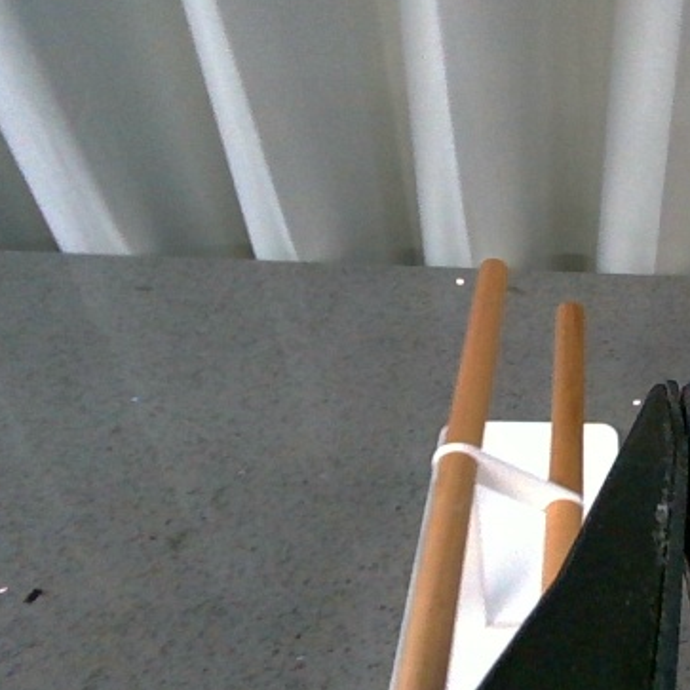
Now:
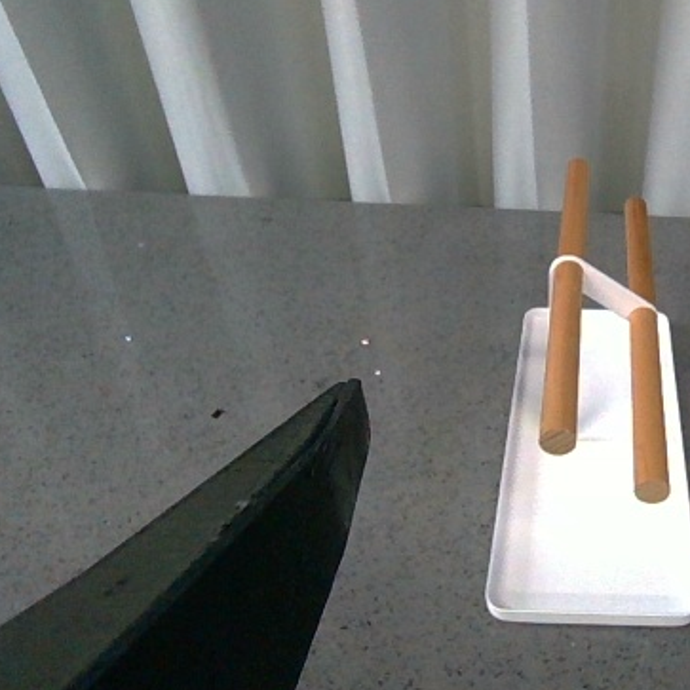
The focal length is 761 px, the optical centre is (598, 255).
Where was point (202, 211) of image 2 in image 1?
[67, 278]
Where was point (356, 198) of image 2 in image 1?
[258, 255]
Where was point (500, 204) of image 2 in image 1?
[429, 261]
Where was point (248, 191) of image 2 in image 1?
[125, 247]
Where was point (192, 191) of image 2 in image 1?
[62, 247]
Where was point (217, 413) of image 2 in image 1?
[33, 595]
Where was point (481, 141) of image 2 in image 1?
[405, 185]
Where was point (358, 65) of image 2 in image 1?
[239, 108]
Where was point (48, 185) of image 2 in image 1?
out of view
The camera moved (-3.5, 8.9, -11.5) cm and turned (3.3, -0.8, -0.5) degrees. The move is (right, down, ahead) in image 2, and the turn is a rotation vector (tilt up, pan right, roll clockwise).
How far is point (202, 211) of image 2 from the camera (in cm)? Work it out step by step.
Same point in image 1: (67, 278)
Lens distortion: too large to triangulate
Estimated depth: about 70.9 cm
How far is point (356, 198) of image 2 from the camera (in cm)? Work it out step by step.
Same point in image 1: (258, 255)
Lens distortion: small
Without the rotation = (258, 255) rotated by (-3.3, 0.8, 0.5) degrees = (270, 296)
Disparity in y = 296 - 198 = 98 px
Pixels from centre = 296 - 255 = 41 px
Depth = (focal length * move down - pixels from centre * move ahead) / disparity = (761 * 8.9 - 41 * (-11.5)) / 98 = (6772.9 - (-471.5)) / 98 = 7244.4 / 98 = 73.9 cm
